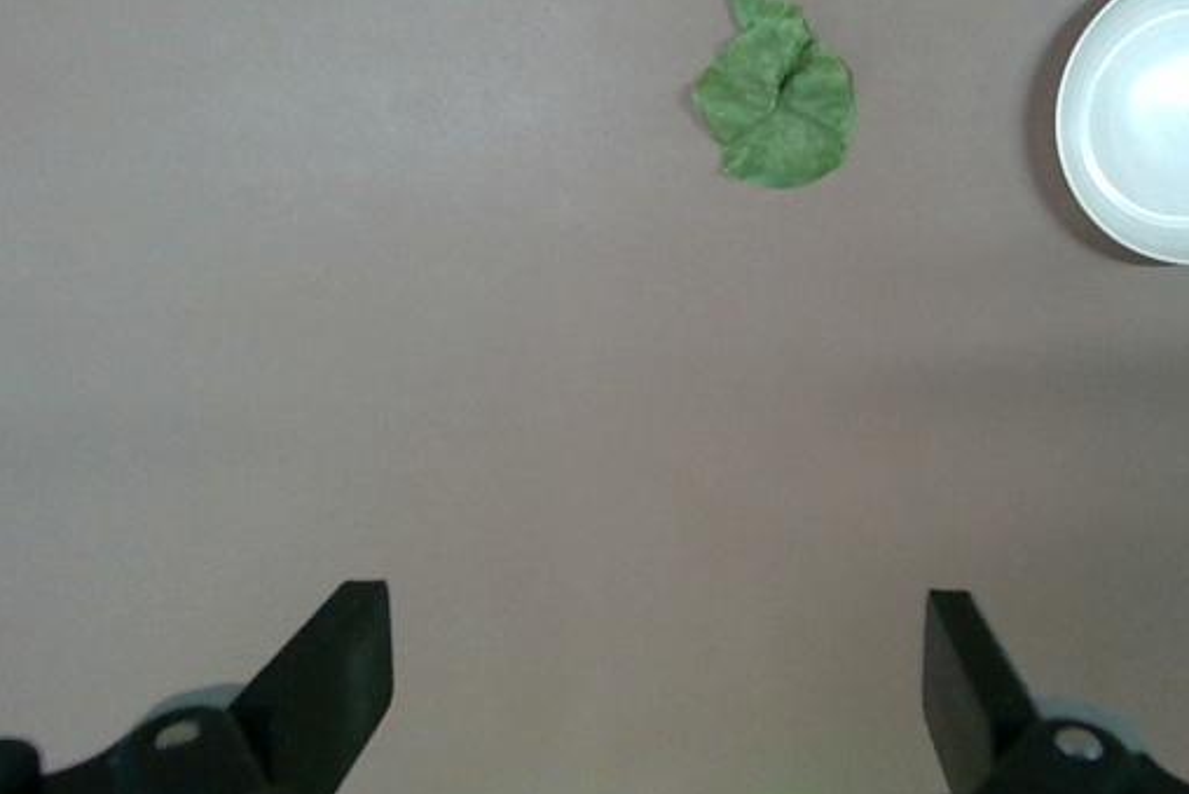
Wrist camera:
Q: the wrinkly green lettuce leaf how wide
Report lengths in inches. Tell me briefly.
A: About 4.0 inches across.
